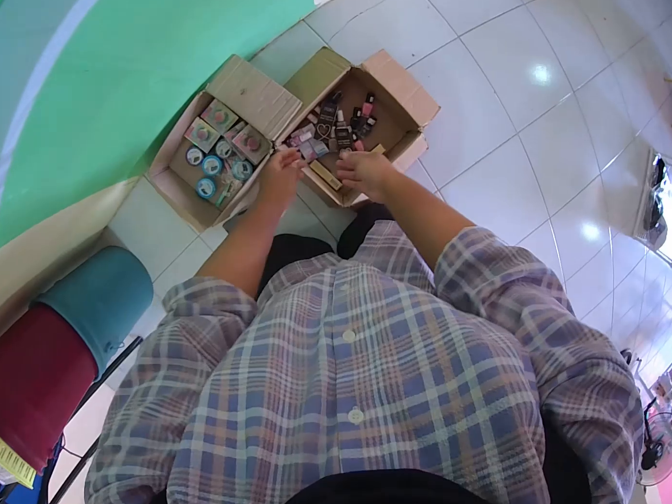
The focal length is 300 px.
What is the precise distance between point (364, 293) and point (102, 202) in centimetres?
71.0

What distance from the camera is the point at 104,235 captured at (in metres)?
0.77

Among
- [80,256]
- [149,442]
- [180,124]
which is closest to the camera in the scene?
[149,442]

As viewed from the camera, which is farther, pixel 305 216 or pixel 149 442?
pixel 305 216

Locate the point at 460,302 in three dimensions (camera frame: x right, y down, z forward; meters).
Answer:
(0.145, 0.056, 0.320)

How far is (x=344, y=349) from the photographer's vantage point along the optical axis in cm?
25.0

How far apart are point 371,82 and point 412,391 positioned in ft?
2.14

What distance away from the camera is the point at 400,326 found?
0.24m

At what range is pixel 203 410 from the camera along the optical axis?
17.5cm

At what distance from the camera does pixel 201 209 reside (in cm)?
72.8

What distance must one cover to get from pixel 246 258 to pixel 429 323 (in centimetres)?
28.1

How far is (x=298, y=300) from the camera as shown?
0.32 m

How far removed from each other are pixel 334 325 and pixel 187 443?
16.8 centimetres

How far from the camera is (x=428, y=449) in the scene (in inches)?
6.08

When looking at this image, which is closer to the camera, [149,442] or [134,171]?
[149,442]

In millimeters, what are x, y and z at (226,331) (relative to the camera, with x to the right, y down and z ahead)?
(-118, 87, 300)

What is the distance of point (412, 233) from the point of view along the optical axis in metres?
0.43

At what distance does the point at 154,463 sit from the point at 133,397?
0.08m

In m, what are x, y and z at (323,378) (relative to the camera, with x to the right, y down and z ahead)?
(-0.009, 0.101, 0.223)

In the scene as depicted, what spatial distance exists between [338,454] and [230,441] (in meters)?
0.07

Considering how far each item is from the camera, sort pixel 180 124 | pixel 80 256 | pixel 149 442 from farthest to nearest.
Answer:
pixel 80 256, pixel 180 124, pixel 149 442

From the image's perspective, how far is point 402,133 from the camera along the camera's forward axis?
0.68 meters
